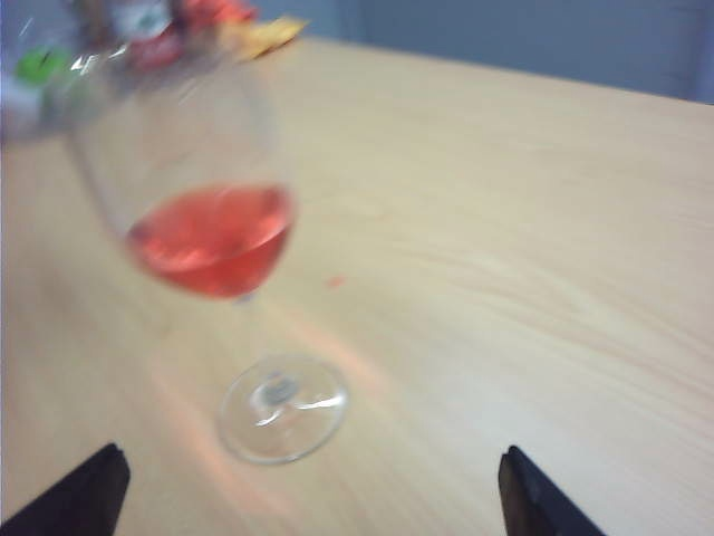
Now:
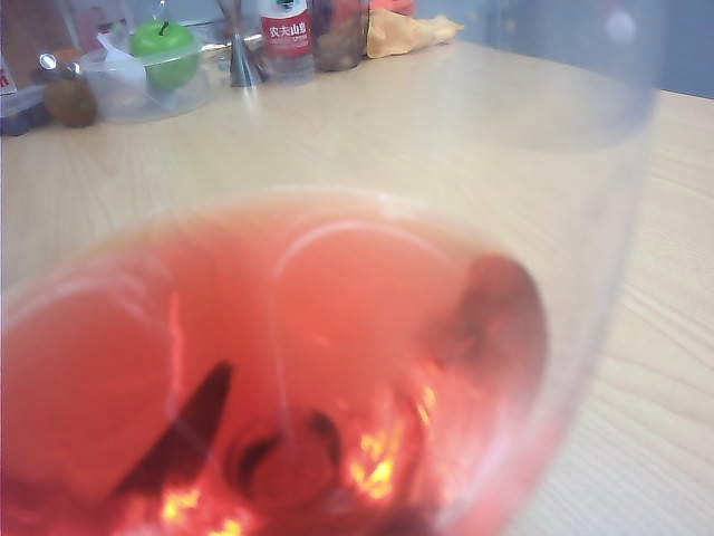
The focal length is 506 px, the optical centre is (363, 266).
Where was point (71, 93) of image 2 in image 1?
out of view
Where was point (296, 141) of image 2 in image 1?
[182, 142]
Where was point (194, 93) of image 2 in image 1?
[80, 109]
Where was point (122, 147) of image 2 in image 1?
[28, 166]
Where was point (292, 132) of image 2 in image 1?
[177, 135]
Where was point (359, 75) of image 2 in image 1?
[224, 76]
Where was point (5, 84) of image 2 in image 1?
out of view
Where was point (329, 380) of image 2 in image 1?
hidden
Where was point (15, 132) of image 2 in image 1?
out of view
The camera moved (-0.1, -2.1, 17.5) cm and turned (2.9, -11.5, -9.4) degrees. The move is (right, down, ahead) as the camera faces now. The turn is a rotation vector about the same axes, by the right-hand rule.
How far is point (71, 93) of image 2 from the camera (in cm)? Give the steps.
In image 1: out of view, so can't triangulate
Depth ≈ 62.2 cm
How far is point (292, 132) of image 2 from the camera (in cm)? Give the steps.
In image 1: (177, 135)
Lens distortion: small
Without the rotation = (177, 135) rotated by (-2.9, 11.5, 9.4) degrees = (307, 149)
Shift in y = 149 - 132 = 17 px
Pixels from centre = 149 - 266 = -117 px
Depth = (focal length × move down - pixels from centre × move ahead) / shift = (506 × (-2.1) - (-117) × 17.5) / 17 = (-1062.6 - (-2047.5)) / 17 = 984.9 / 17 = 57.9 cm
